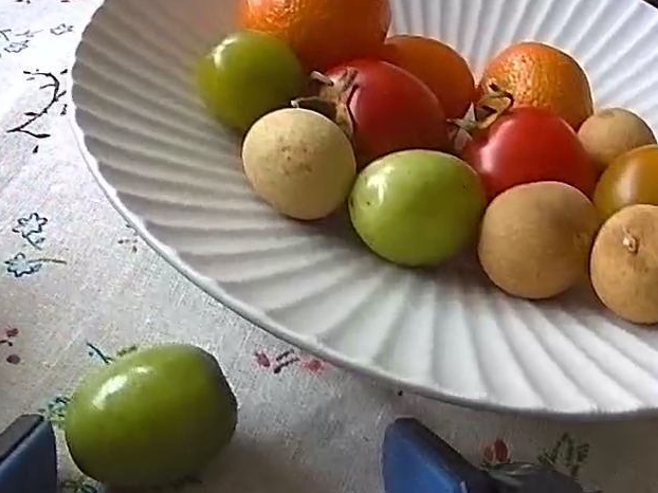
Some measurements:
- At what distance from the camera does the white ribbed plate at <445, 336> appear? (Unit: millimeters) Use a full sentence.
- The camera is separated from the white ribbed plate at <445, 336> by 146 millimeters.
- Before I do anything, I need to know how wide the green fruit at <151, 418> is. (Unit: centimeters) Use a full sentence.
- The estimated width of the green fruit at <151, 418> is 3.3 centimeters.
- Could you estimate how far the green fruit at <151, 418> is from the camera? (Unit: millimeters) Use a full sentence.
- The green fruit at <151, 418> is at a depth of 140 millimeters.
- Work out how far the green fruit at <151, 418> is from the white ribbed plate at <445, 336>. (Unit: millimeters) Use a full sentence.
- Measured point to point, the green fruit at <151, 418> and the white ribbed plate at <445, 336> are 58 millimeters apart.
